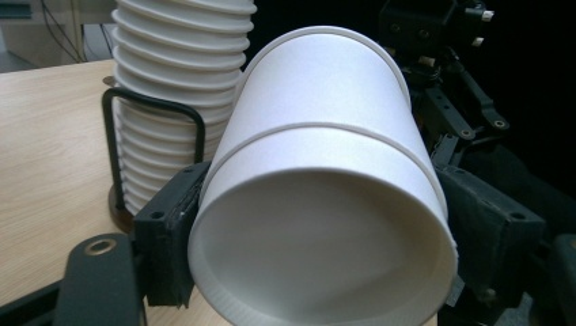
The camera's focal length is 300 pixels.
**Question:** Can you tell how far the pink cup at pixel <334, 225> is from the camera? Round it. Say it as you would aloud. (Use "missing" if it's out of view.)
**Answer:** missing

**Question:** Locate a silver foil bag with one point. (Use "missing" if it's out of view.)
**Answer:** missing

